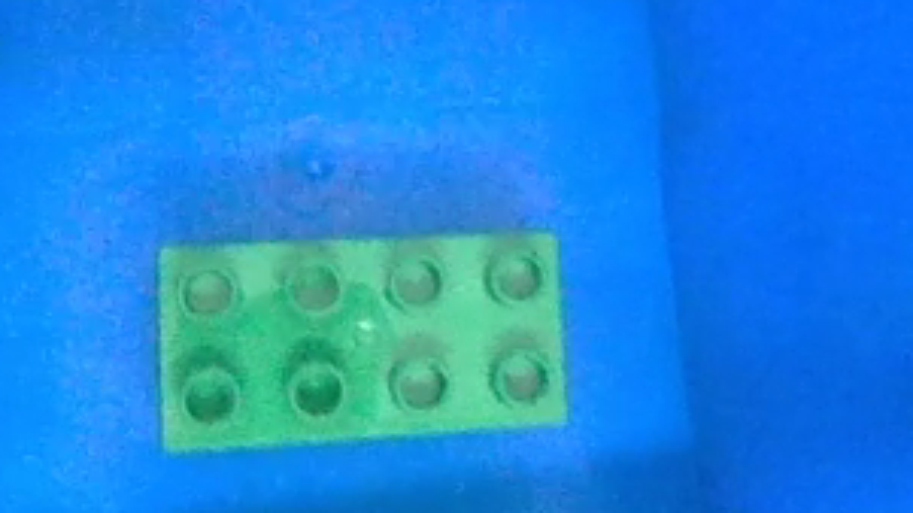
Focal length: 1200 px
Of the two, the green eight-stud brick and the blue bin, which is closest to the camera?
the blue bin
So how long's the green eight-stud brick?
about 0.063m
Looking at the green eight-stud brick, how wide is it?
about 0.032m
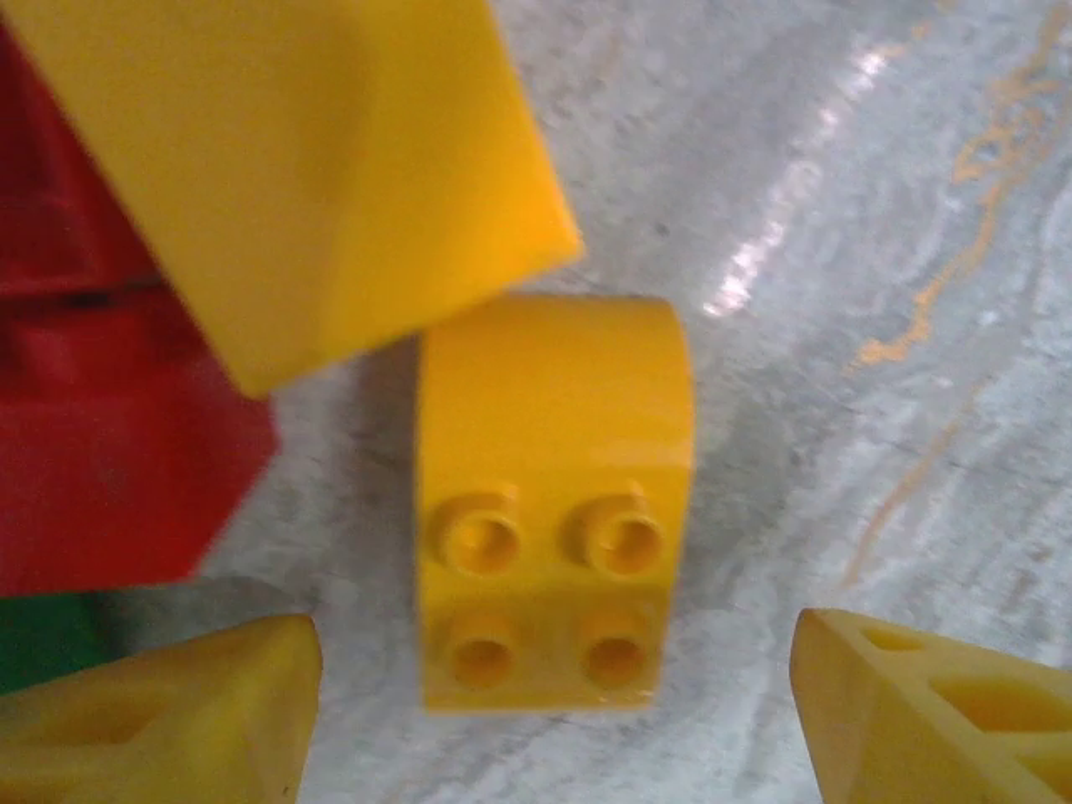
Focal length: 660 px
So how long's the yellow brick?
about 0.053m
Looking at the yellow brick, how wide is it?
about 0.031m
